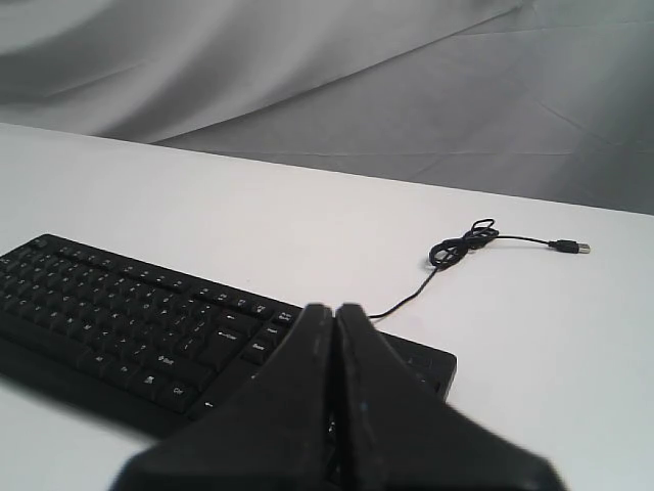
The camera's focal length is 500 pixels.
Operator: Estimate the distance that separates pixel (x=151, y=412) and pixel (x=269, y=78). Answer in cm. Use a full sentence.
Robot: Pixel (x=151, y=412) and pixel (x=269, y=78) sit about 92.0 cm from each other.
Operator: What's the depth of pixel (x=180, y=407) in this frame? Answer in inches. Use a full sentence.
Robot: Pixel (x=180, y=407) has a depth from the camera of 12.5 in.
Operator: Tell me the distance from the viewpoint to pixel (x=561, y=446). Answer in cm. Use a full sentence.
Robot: The camera sees pixel (x=561, y=446) at a depth of 33.0 cm.
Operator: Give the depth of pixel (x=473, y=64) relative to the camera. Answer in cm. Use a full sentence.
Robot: From the viewpoint of this photo, pixel (x=473, y=64) is 101.7 cm away.
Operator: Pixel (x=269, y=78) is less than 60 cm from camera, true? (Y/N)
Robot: N
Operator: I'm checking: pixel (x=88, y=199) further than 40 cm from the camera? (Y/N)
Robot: Y
